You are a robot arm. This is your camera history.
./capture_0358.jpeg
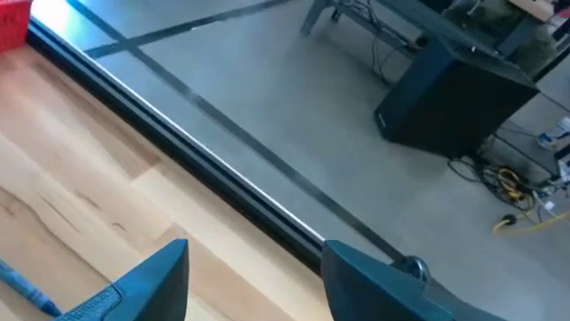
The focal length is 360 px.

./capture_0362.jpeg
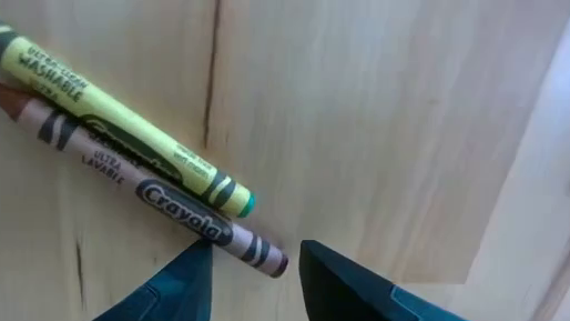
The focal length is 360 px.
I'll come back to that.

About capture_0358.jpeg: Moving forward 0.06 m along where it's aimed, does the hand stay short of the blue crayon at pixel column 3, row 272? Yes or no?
Yes
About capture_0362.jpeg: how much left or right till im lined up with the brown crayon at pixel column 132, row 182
0.04 m left
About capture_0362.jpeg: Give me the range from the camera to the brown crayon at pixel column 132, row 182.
0.09 m
